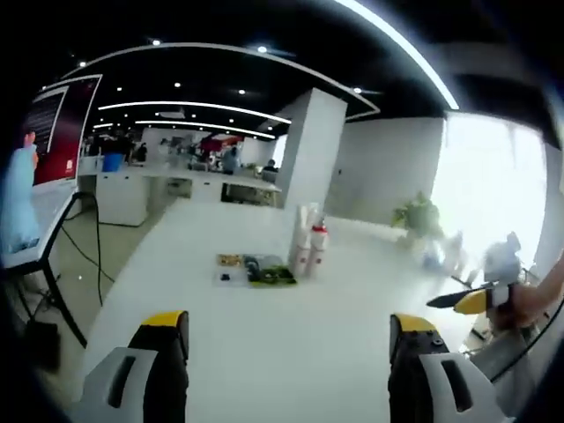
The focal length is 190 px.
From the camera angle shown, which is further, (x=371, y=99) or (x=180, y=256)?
(x=371, y=99)

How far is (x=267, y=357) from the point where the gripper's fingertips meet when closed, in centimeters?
17.0

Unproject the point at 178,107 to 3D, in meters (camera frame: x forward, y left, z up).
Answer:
(3.797, 3.243, 3.533)

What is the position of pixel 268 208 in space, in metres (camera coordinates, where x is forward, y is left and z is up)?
(1.165, 0.140, 0.136)

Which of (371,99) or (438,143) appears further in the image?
(371,99)

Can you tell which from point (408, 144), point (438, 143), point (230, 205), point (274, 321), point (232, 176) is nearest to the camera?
point (274, 321)

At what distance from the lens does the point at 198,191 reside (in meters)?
2.090

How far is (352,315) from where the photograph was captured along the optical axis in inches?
13.99

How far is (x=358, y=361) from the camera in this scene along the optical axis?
0.235 metres

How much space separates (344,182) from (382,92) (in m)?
1.908

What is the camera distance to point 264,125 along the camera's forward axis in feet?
17.045

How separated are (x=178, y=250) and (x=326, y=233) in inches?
15.74

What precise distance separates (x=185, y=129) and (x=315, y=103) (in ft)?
14.090

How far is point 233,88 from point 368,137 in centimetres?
297.2

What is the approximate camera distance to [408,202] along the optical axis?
1.055 meters

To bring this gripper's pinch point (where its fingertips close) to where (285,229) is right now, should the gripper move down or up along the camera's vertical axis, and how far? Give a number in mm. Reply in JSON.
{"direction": "up", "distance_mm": 53}

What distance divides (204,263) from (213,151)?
4.927 m

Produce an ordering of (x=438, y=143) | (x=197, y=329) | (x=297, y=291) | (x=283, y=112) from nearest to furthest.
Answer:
(x=197, y=329)
(x=297, y=291)
(x=438, y=143)
(x=283, y=112)

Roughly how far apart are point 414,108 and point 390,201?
1.679 m

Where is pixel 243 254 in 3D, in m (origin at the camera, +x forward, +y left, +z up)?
(0.513, 0.132, -0.068)

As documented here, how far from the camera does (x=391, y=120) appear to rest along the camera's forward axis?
96.69 inches

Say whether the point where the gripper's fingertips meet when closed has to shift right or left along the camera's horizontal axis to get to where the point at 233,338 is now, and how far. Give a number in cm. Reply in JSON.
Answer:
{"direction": "left", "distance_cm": 8.6}

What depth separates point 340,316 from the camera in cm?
34.4

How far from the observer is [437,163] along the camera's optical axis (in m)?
1.852

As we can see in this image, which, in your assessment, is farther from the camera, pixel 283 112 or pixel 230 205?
pixel 283 112

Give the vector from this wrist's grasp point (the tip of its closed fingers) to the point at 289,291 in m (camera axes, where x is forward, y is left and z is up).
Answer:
(0.277, 0.000, -0.086)

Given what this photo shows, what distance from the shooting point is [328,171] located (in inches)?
113.67
